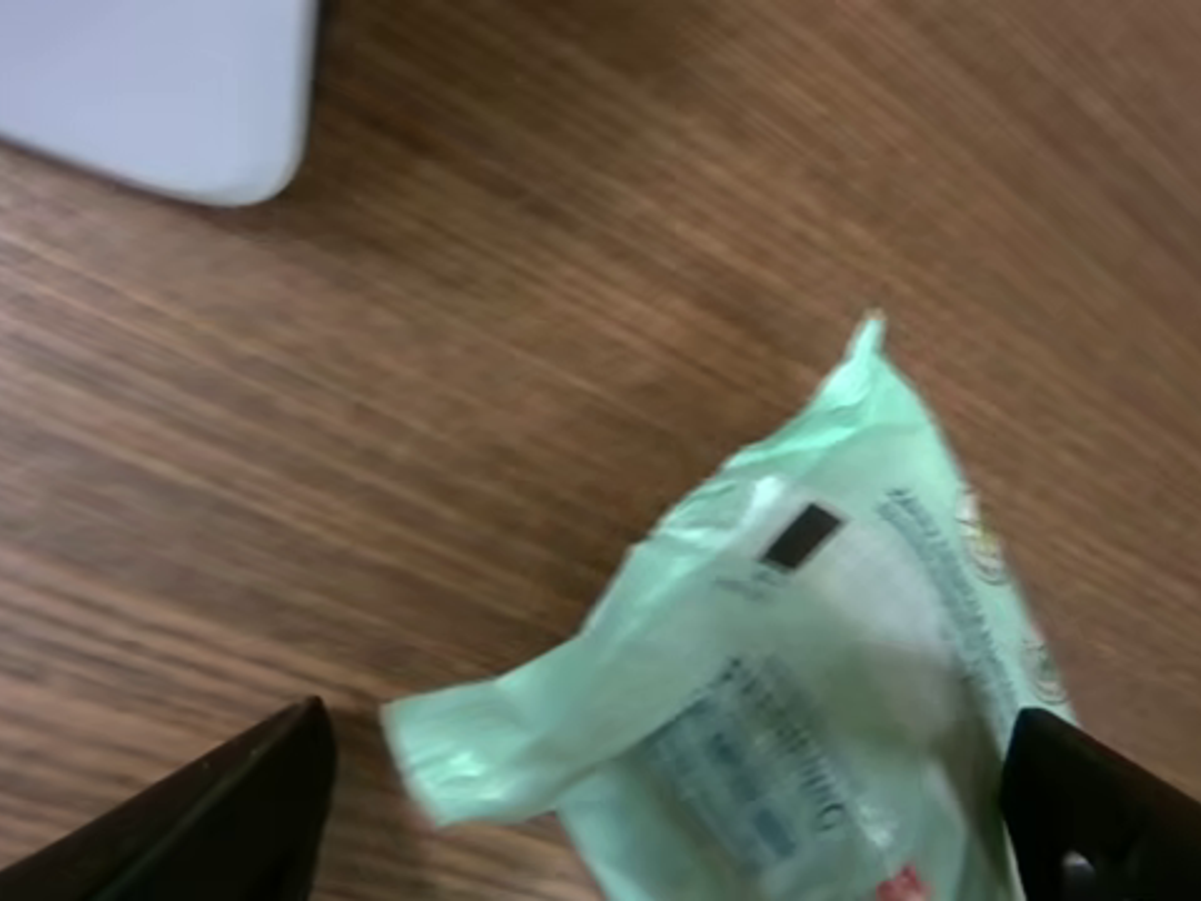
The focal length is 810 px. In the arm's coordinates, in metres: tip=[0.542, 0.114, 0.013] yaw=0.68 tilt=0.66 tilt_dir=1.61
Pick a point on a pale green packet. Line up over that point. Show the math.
Pale green packet: at (799, 674)
Where the gripper would land: (666, 745)
Offset right in the picture ≈ 0.013 m
Offset up in the picture ≈ 0.009 m
Picture right, in the arm's axes = (cos(yaw), sin(yaw)) = (cos(0.68), sin(0.68)) = (0.778, 0.629)
Picture up, in the arm's axes = (-sin(yaw), cos(yaw)) = (-0.629, 0.778)
Move = offset right × picture right + offset up × picture up = 0.013 × (0.778, 0.629) + 0.009 × (-0.629, 0.778) = (0.004, 0.015) m
Target = tip + move = (0.542, 0.114) + (0.004, 0.015) = (0.546, 0.129) m
Distance to move = √(0.004² + 0.015²) = 0.016 m
Lined up already (within 0.02 m)? 0.016 < 0.02, so yes
